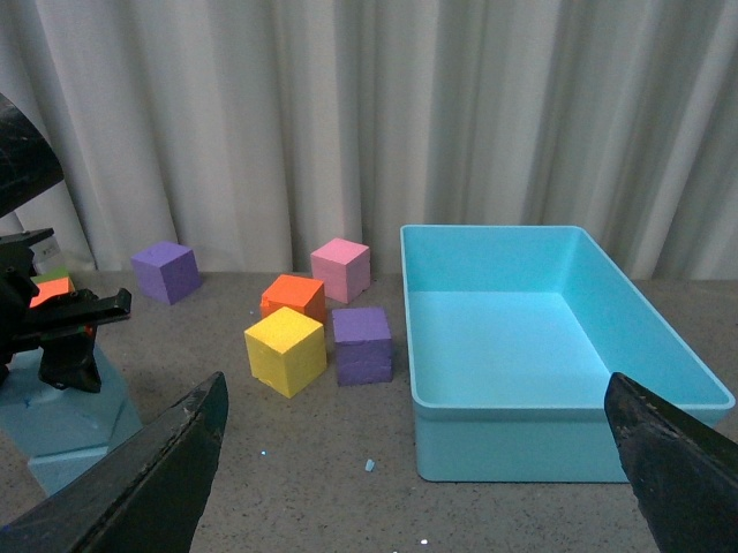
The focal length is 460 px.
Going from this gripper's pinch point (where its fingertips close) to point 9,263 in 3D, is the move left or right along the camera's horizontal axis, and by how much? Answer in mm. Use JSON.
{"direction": "left", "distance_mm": 225}

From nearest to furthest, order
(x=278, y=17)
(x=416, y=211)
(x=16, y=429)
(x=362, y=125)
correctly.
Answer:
(x=16, y=429), (x=278, y=17), (x=362, y=125), (x=416, y=211)

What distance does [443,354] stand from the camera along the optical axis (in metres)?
0.525

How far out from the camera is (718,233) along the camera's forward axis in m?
0.663

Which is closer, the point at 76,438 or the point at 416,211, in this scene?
the point at 76,438

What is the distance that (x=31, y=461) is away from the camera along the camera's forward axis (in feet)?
1.093

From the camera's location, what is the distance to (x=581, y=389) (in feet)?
1.560

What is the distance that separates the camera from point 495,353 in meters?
0.527

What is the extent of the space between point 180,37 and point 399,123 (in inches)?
11.55

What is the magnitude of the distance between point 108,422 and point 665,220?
0.728 meters

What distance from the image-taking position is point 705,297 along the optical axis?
645 millimetres

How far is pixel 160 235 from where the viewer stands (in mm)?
675

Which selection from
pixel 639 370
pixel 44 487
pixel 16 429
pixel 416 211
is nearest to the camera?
pixel 16 429

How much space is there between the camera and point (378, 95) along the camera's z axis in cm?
62.4

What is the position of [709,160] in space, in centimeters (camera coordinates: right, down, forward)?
(47.4, -17.0, 63.4)

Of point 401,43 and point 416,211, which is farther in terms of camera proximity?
point 416,211

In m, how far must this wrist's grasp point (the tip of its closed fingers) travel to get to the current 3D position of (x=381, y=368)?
0.385

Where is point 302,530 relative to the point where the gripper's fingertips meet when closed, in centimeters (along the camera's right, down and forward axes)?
(-5.9, 16.8, 25.0)

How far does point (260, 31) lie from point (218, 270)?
345 mm

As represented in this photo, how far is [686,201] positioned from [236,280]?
2.196 feet

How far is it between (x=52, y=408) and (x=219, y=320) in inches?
11.46

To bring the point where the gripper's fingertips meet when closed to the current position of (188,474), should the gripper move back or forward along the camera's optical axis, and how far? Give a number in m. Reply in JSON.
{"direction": "back", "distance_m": 0.019}

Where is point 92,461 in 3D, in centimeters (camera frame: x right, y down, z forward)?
(-20.7, 13.4, 34.0)

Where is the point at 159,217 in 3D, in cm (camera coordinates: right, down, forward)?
(-30.4, -9.4, 66.2)

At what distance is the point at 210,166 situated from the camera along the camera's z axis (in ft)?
2.070

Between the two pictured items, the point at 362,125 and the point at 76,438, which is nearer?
the point at 76,438

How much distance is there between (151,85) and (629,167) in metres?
0.659
